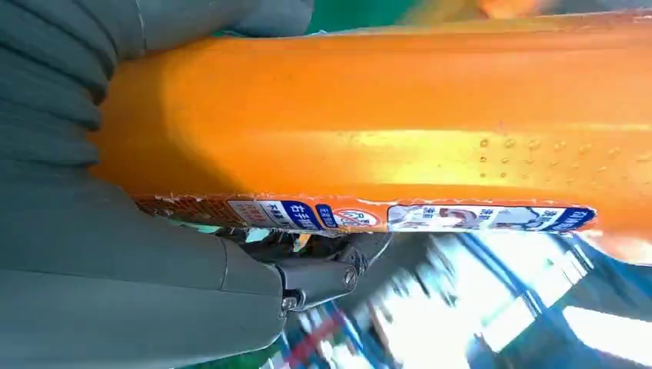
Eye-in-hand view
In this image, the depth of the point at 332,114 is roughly 3.3 inches.
